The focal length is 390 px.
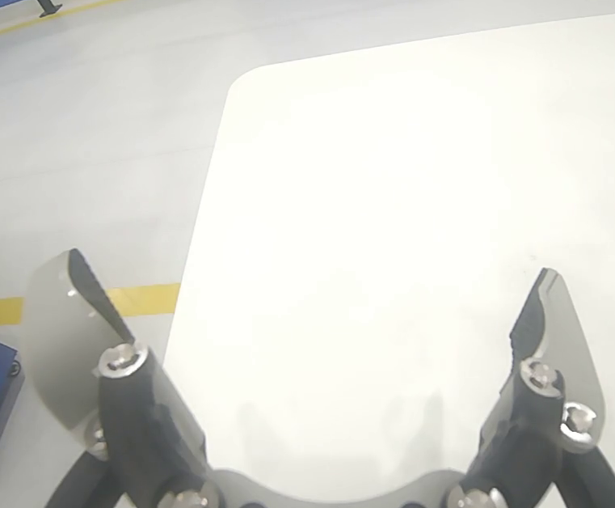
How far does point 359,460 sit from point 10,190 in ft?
7.15

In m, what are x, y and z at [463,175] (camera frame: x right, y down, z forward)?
(0.148, -0.074, 0.356)

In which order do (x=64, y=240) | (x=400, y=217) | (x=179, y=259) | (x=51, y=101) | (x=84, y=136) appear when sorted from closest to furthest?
(x=400, y=217), (x=179, y=259), (x=64, y=240), (x=84, y=136), (x=51, y=101)

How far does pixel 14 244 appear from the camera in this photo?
165.7 centimetres

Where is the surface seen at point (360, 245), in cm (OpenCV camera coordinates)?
(4.7, -0.8, 33.9)

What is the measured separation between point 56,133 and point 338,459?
2309 millimetres

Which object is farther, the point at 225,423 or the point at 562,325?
the point at 225,423

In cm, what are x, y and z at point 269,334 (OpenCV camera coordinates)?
(-3.0, 6.4, 31.1)

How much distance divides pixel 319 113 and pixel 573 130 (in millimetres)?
272

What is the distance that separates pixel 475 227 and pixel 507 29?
335mm

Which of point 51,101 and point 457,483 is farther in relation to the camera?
point 51,101

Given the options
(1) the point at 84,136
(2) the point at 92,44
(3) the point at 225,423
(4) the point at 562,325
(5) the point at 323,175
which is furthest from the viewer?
(2) the point at 92,44

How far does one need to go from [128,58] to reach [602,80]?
2.50 meters

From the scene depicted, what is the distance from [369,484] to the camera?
0.777 ft

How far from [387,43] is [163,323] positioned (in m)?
1.57

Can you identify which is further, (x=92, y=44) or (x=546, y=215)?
(x=92, y=44)

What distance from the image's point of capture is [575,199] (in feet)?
1.03

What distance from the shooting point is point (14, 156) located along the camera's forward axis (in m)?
1.99

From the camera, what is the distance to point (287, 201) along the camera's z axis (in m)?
0.39

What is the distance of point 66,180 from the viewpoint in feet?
5.88

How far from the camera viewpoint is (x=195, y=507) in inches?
2.42

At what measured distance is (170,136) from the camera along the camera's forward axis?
1.79 metres

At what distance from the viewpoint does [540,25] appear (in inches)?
18.46
